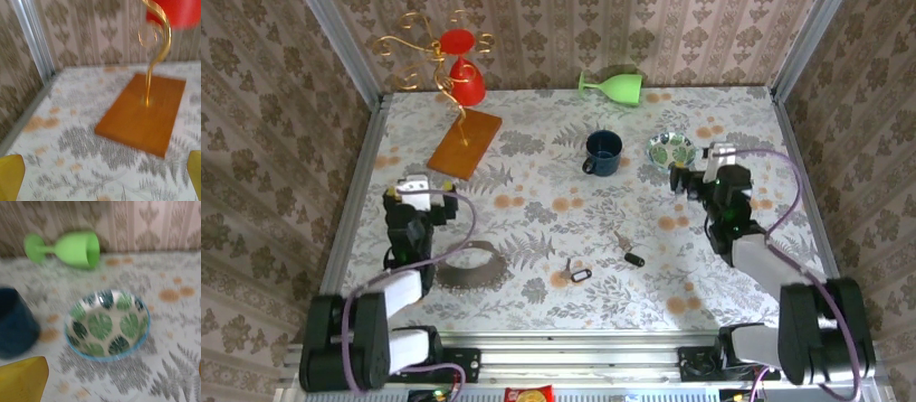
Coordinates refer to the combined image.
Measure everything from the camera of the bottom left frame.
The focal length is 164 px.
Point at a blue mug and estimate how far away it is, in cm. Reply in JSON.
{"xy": [8, 323], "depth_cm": 21.6}
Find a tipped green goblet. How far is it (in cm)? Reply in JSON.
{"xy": [72, 248], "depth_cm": 37.9}
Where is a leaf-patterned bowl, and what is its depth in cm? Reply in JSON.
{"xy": [108, 325], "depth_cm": 28.3}
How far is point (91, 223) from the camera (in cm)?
42.2
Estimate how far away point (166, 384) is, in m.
0.222
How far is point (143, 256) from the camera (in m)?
0.446
